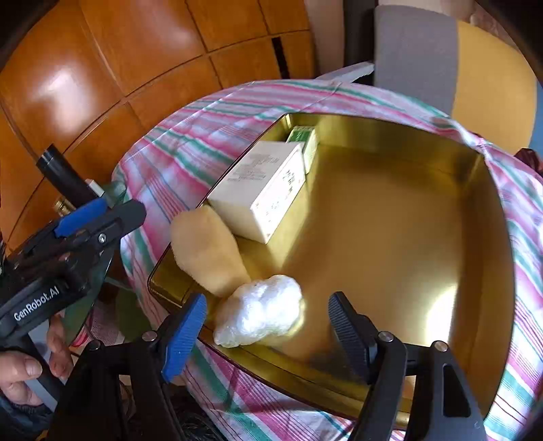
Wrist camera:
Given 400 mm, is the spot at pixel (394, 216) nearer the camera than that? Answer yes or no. Yes
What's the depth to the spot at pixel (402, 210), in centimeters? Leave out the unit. 18
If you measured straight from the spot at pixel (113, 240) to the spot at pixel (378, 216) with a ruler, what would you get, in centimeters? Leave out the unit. 22
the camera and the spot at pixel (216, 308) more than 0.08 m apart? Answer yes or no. Yes
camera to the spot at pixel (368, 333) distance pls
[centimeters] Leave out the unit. 7
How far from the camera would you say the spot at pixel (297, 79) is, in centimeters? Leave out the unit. 92
